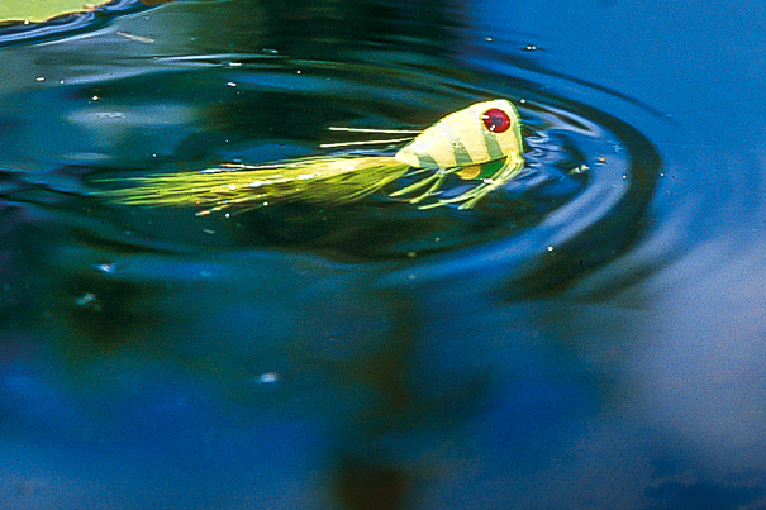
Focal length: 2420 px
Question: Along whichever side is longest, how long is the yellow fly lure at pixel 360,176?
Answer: 70 millimetres

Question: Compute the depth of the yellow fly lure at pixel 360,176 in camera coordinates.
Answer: 403 millimetres

